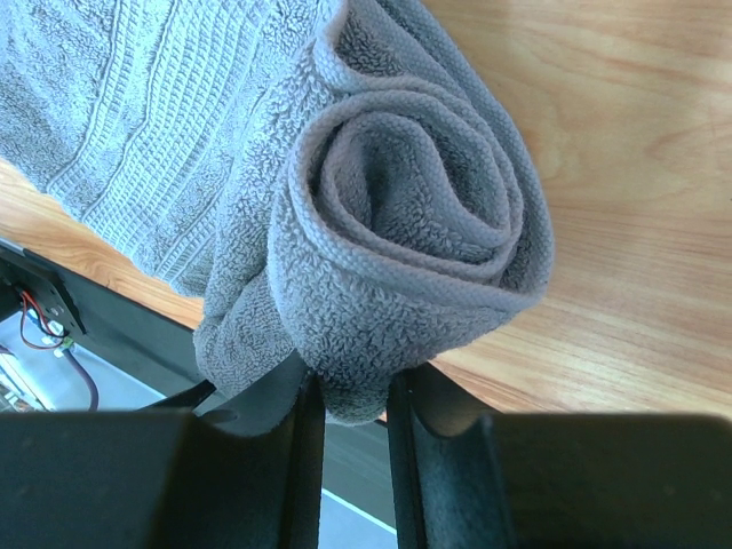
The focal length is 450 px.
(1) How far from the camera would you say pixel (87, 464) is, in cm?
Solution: ~3.2 centimeters.
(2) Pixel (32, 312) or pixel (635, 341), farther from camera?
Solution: Pixel (32, 312).
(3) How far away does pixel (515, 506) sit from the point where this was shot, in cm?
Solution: ~4.0 centimeters.
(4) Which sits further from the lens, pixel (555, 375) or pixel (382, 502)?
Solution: Pixel (382, 502).
